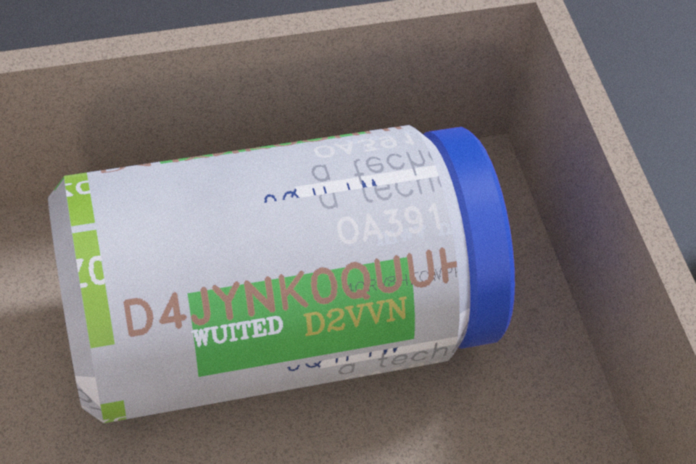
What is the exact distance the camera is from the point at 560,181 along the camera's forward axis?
500 millimetres

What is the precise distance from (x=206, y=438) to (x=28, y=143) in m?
0.12

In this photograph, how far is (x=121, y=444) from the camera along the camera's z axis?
1.512ft

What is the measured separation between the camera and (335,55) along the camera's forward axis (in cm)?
49.3

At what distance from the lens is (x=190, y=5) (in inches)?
23.27

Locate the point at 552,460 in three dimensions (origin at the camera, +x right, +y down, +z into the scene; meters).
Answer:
(0.069, 0.077, 0.466)

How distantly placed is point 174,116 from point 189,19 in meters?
0.10

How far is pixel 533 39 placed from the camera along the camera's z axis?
19.84 inches

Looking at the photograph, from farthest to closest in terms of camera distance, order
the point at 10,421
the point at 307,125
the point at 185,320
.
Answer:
the point at 307,125 > the point at 10,421 > the point at 185,320

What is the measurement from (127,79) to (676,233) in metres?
0.22

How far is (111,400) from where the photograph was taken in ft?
1.39

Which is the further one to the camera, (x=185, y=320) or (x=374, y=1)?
(x=374, y=1)

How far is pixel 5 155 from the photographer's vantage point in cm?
49.4

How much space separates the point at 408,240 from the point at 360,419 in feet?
0.26

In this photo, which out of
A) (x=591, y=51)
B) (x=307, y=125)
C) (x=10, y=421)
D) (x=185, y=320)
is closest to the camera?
(x=185, y=320)

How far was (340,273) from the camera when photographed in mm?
421

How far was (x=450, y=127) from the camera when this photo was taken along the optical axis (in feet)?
1.77

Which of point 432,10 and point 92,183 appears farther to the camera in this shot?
point 432,10

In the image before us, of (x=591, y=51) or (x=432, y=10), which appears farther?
(x=591, y=51)

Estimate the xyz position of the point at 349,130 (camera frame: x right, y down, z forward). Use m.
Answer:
(0.000, -0.039, 0.528)

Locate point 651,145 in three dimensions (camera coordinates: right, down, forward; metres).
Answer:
(0.123, -0.035, 0.557)

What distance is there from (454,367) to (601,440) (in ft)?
0.18

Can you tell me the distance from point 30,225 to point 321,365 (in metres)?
0.14
